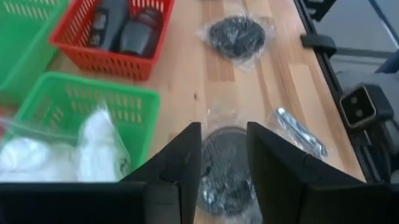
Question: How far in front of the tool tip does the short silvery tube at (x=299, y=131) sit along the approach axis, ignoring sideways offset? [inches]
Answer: 6.6 in

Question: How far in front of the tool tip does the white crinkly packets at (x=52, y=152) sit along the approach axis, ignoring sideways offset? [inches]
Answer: 3.1 in

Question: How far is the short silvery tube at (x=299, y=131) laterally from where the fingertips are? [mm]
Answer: Right by 105 mm

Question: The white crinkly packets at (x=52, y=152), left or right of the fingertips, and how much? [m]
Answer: Left by 0.140 m

